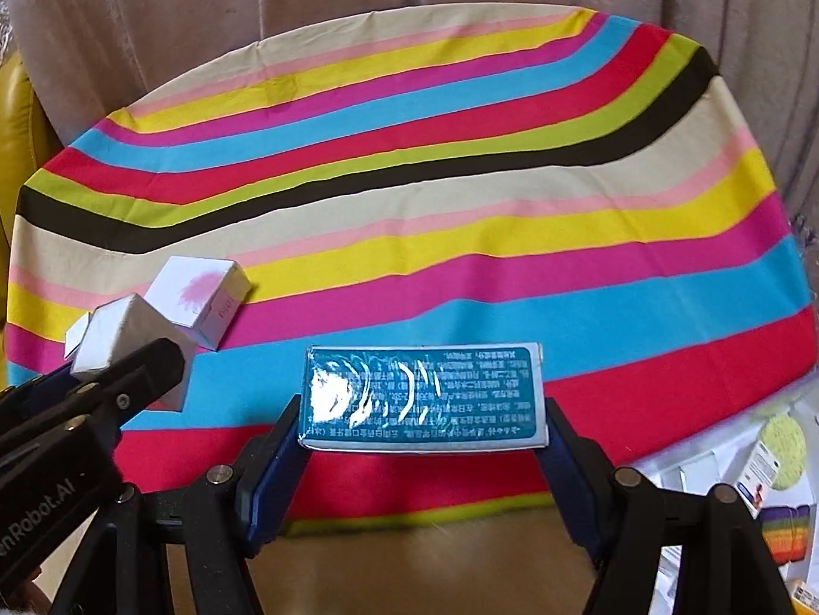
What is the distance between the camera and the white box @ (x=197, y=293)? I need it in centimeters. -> 24.3 centimeters or so.
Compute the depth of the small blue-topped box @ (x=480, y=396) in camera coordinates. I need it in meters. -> 0.095 meters or so.
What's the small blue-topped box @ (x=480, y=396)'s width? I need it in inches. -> 1.1 inches wide.
